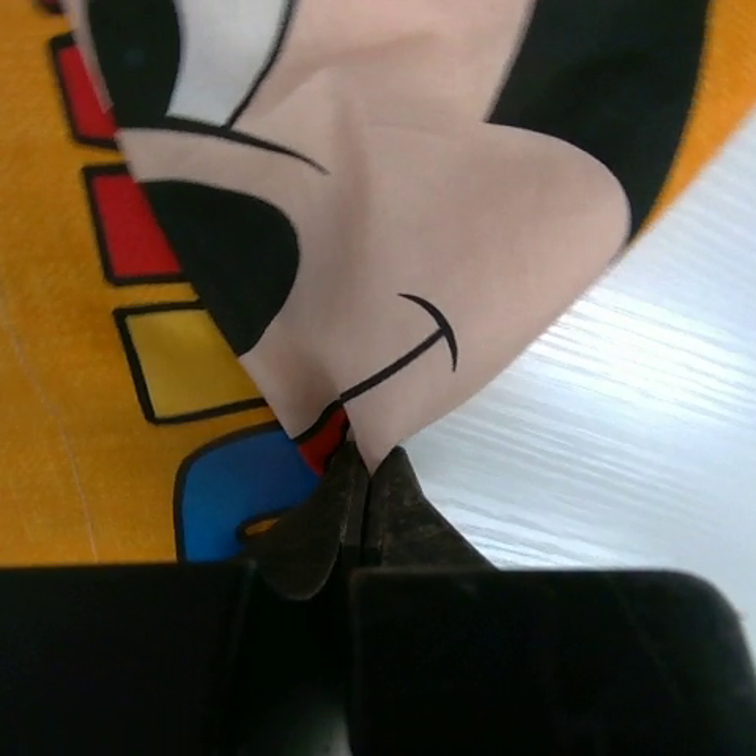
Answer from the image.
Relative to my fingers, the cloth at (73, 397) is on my left.
